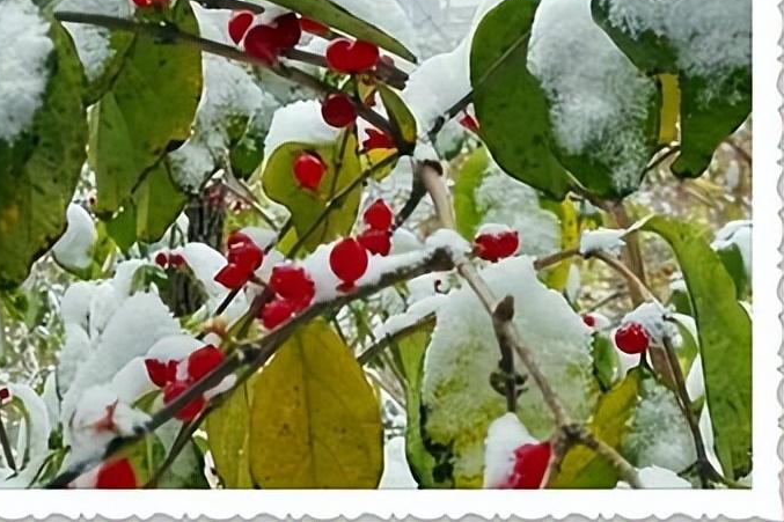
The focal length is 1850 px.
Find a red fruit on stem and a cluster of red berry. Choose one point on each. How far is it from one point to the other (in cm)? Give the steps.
Red fruit on stem: at (351, 56), depth: about 35.5 cm
Cluster of red berry: at (184, 376), depth: about 35.3 cm
Difference in the image plane: about 6.9 cm
Depth difference = 35.5 - 35.3 = 0.2 cm
Total distance = sqrt(difference in the image plane^2 + depth difference^2) = sqrt(6.9^2 + 0.2^2) = 6.9 cm
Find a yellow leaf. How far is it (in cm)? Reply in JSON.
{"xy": [315, 417], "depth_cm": 35.2}
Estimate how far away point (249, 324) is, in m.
0.354
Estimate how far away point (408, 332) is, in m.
0.355
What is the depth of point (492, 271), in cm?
35.6
